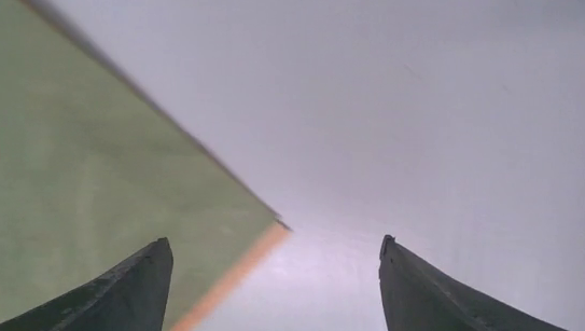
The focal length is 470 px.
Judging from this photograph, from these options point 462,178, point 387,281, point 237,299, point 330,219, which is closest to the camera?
point 387,281

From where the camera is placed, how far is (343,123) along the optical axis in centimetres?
21.5

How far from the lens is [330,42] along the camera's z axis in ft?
0.669

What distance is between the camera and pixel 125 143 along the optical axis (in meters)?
0.260

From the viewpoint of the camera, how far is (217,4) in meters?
0.214

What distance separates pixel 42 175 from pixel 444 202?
0.795 feet

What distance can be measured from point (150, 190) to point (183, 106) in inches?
2.32

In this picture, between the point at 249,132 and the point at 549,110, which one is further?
the point at 249,132

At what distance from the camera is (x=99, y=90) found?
25.2 centimetres

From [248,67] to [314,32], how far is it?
0.116ft

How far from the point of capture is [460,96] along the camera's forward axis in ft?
0.638

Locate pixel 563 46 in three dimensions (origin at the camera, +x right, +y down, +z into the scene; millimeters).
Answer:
(101, -44, 177)

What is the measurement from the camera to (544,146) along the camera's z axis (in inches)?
7.52

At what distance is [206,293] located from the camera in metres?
0.283

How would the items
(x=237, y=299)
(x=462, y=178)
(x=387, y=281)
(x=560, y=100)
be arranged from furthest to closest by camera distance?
(x=237, y=299), (x=462, y=178), (x=560, y=100), (x=387, y=281)

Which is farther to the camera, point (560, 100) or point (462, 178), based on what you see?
point (462, 178)

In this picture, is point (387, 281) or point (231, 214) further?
point (231, 214)

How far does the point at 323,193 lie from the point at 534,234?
96 millimetres

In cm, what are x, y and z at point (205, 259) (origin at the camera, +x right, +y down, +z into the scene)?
(-5.2, 5.6, 27.2)

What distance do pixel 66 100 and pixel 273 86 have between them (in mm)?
127

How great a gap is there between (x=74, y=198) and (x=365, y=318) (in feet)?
0.633

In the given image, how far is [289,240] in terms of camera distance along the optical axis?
0.813 feet

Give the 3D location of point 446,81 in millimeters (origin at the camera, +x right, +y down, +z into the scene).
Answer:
(63, -34, 194)
